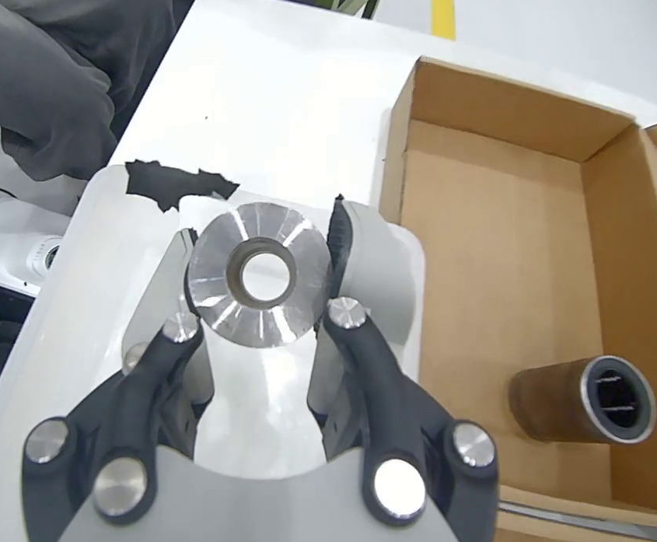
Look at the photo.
[INFO] nearer the camera, the spot at pixel (x=568, y=494) or the spot at pixel (x=228, y=88): the spot at pixel (x=568, y=494)
[INFO] the spot at pixel (x=458, y=15) observed depth: 145.3cm
[INFO] depth reading for the spot at pixel (x=95, y=13): 45.7cm
[INFO] farther of the spot at pixel (x=615, y=149) and the spot at pixel (x=497, y=8): the spot at pixel (x=497, y=8)
[INFO] the spot at pixel (x=504, y=9) camera range: 153.2cm
[INFO] est. distance the spot at pixel (x=615, y=149) to the spot at pixel (x=568, y=494): 30.2cm
